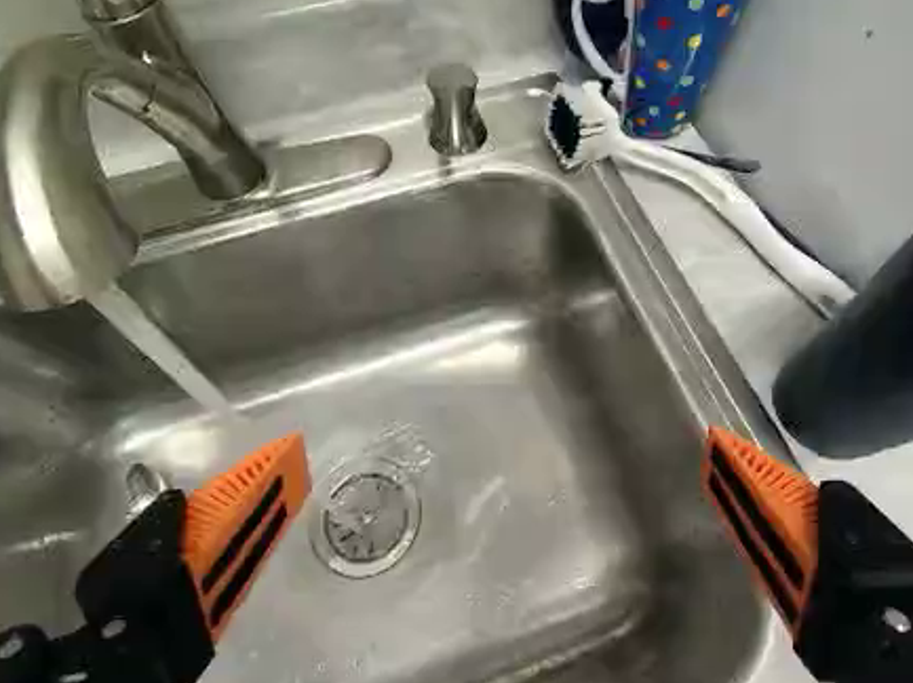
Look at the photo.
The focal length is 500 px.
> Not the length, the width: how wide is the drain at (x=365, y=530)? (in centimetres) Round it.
11 centimeters
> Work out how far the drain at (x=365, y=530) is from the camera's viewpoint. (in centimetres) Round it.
51 centimeters
